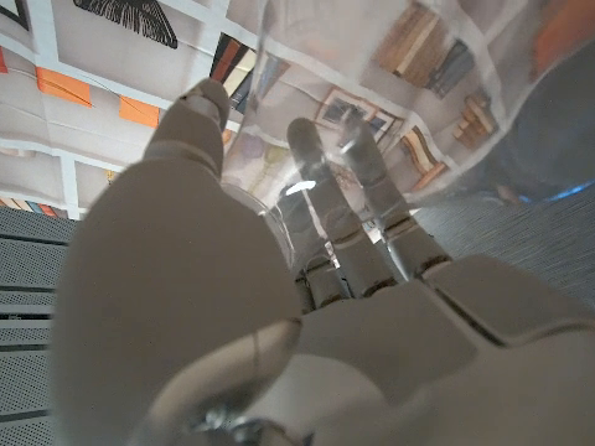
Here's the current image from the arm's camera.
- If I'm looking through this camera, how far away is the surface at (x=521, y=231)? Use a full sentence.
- The range from the camera to the surface at (x=521, y=231) is 51 inches.
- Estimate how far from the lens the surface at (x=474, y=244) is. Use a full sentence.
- From the lens, the surface at (x=474, y=244) is about 57 inches away.
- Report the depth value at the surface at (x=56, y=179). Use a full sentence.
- Seen from the camera, the surface at (x=56, y=179) lies at a depth of 20 inches.
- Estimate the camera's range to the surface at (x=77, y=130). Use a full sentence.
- The photo places the surface at (x=77, y=130) at a depth of 18 inches.
